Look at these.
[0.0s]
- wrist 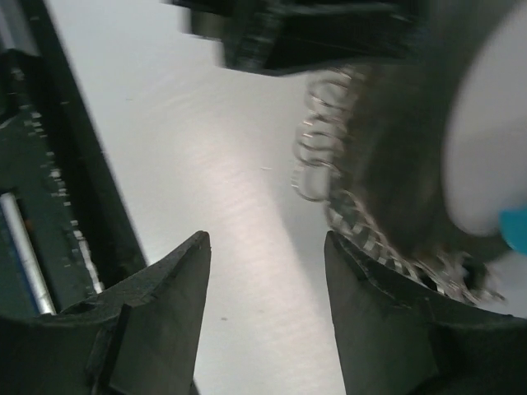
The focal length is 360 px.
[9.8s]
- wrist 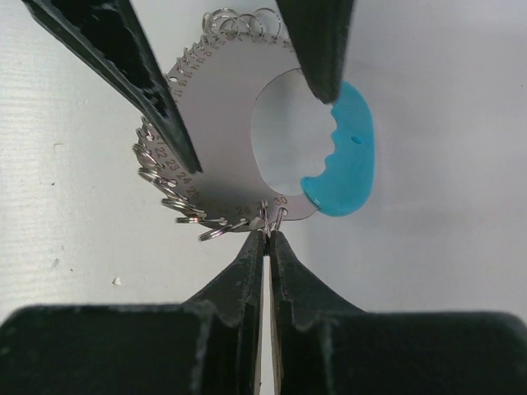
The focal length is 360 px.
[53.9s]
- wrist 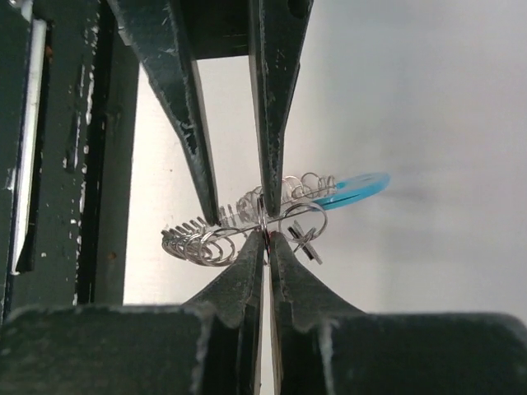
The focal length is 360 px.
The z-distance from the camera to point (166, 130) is 0.32 meters.
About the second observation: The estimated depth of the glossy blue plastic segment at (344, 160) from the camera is 0.18 meters.
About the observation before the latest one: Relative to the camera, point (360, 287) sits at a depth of 0.28 meters.
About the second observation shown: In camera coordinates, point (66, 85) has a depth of 0.23 meters.
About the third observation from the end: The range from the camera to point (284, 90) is 0.18 meters.
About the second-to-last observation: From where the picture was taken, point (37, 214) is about 0.23 meters away.
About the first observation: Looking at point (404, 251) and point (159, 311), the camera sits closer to point (159, 311).
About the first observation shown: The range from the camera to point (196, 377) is 0.21 meters.
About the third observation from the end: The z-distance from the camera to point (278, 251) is 0.19 meters.
